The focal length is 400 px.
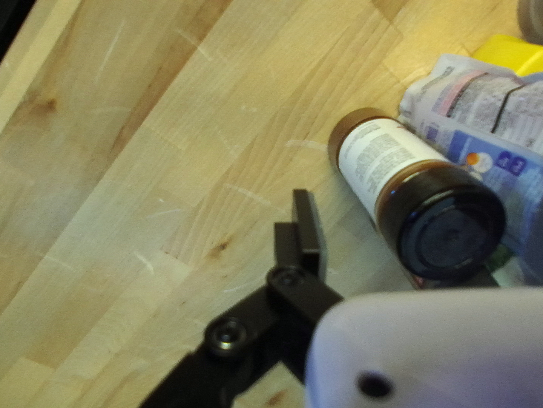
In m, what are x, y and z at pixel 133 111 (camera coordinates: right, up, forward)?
(-0.078, 0.052, 0.221)

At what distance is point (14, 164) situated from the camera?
0.226 meters

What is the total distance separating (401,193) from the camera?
0.159m

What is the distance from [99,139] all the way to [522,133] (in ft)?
0.690

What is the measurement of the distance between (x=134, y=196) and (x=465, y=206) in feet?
0.610

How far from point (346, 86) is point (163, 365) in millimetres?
255

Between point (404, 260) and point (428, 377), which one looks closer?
point (428, 377)

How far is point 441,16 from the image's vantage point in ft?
0.720

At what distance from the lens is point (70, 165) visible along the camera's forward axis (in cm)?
23.1

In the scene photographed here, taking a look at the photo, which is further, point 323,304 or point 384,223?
point 384,223

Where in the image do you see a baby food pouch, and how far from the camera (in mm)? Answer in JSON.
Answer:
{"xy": [513, 129], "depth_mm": 164}

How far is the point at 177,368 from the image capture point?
98mm

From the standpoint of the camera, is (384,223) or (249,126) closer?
(384,223)

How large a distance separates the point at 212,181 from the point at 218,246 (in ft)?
0.165

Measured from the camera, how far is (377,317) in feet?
0.288

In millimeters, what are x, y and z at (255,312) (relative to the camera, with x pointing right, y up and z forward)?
(-4, -30, 111)

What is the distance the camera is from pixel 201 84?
0.219m

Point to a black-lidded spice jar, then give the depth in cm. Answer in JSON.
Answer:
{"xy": [448, 222], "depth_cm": 15.2}

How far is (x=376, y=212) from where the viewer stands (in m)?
0.174
